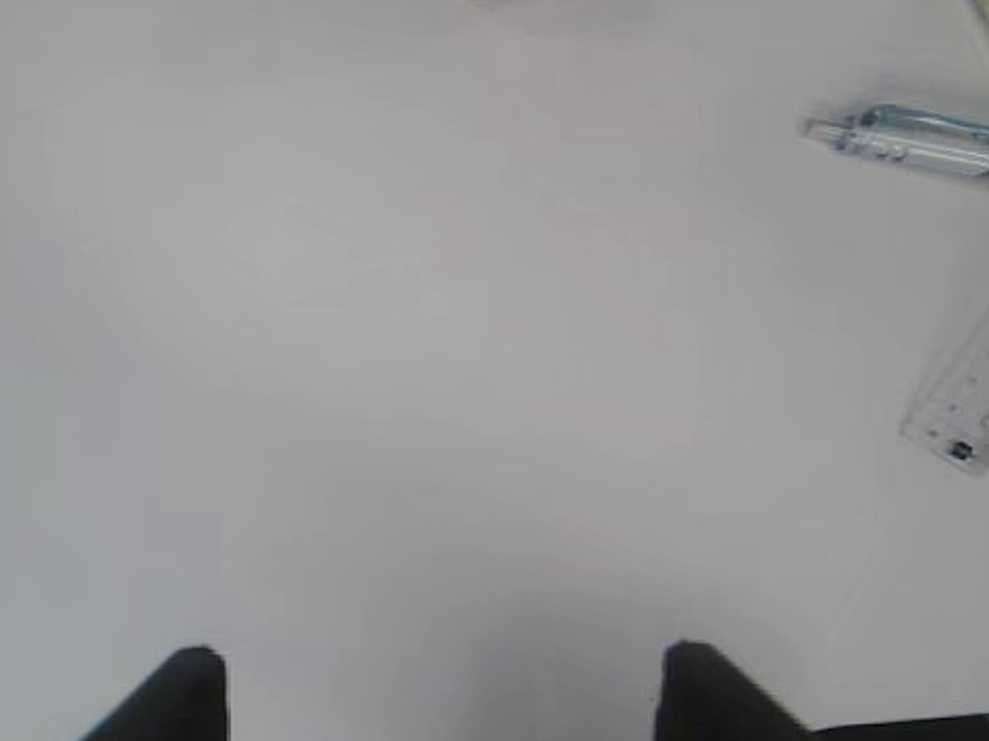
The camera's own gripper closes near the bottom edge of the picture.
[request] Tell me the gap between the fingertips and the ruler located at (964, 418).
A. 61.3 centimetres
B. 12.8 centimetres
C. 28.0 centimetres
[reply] C
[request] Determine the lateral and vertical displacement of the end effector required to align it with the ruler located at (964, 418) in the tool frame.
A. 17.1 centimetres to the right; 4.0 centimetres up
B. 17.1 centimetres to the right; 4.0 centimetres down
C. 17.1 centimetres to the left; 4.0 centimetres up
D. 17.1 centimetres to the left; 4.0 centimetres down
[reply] B
